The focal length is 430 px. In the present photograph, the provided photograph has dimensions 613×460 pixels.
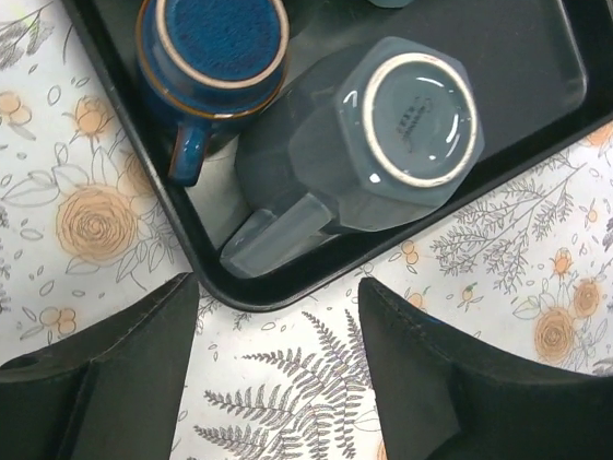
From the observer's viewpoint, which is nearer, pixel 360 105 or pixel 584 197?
pixel 360 105

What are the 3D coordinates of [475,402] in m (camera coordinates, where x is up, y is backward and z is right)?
(-0.024, -0.061, 0.024)

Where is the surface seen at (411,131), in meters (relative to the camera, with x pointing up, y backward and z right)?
(0.034, -0.152, 0.036)

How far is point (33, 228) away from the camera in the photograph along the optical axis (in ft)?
0.668

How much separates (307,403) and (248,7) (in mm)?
214

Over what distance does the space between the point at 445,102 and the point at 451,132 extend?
0.011 m

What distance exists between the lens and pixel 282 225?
0.178 metres

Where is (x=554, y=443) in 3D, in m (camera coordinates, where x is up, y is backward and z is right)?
(-0.024, -0.050, 0.028)

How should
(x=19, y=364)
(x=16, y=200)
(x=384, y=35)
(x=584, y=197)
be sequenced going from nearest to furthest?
1. (x=19, y=364)
2. (x=16, y=200)
3. (x=384, y=35)
4. (x=584, y=197)

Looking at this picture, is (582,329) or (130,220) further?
(582,329)

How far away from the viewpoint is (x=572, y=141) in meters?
0.302

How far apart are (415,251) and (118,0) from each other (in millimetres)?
226

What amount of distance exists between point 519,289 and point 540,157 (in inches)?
3.71

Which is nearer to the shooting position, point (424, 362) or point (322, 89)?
point (424, 362)

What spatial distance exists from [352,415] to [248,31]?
0.740 ft

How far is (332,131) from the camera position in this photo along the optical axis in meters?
0.148

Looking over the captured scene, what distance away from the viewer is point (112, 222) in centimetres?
21.7

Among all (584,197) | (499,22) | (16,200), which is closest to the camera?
(16,200)

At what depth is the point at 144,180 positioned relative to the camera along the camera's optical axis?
22.3 centimetres

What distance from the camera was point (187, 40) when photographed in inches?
6.05

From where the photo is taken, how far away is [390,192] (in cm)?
15.0

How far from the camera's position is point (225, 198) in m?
0.238

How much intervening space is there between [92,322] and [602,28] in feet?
1.287
